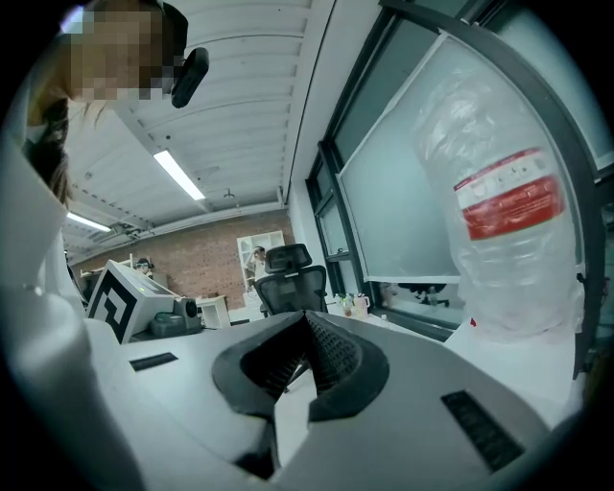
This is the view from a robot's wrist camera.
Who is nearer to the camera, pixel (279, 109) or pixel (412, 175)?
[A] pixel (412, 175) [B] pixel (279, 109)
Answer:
[A] pixel (412, 175)
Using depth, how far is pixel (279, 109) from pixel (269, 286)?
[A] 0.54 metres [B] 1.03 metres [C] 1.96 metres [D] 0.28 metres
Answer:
[C] 1.96 metres
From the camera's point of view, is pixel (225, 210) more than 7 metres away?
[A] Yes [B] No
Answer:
[B] No
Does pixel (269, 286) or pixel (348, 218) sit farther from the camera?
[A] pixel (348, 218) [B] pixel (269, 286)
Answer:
[A] pixel (348, 218)
